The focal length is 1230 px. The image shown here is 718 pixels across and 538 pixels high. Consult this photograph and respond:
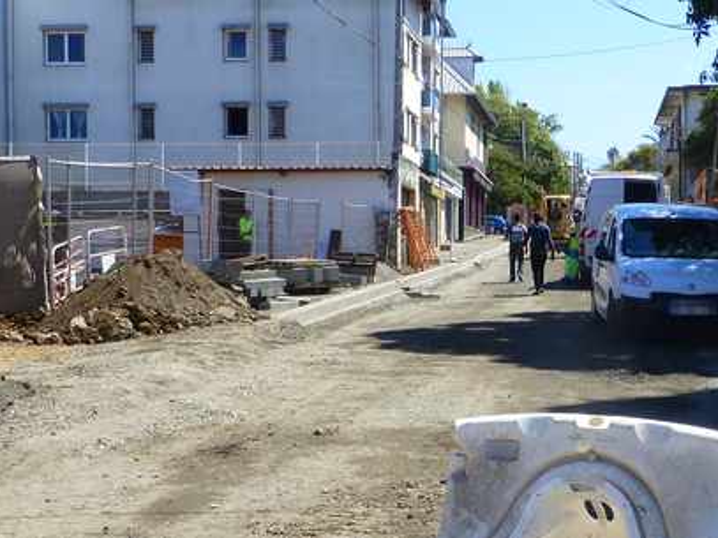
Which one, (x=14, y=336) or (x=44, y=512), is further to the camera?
(x=14, y=336)

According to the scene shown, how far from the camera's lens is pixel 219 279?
63.8 feet

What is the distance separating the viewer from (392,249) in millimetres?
33874

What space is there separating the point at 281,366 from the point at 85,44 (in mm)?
32347

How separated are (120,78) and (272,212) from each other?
15.0 metres

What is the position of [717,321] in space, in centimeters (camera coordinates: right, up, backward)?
(422, -62, -1429)

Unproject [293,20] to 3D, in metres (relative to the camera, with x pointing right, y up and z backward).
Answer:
(-2.13, 8.23, -41.14)

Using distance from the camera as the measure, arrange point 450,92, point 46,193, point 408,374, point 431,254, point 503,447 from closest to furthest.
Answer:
point 503,447 → point 408,374 → point 46,193 → point 431,254 → point 450,92

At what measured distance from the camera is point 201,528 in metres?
6.03

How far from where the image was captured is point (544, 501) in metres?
3.55

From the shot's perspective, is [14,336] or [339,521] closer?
[339,521]

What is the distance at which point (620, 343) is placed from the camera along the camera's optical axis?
14.6 metres

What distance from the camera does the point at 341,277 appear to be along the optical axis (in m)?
23.6

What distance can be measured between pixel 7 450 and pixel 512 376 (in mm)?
5105

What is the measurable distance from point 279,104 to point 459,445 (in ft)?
125

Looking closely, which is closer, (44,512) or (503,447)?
(503,447)

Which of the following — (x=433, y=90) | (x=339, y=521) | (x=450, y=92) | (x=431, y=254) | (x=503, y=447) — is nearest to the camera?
(x=503, y=447)

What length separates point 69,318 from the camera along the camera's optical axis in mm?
14355

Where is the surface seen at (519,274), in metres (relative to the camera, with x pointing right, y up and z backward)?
(3.85, -0.13, -29.37)

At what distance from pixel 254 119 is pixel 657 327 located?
28.5 meters

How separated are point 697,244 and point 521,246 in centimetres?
1237

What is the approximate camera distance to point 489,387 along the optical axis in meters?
10.9

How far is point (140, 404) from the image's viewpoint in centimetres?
975
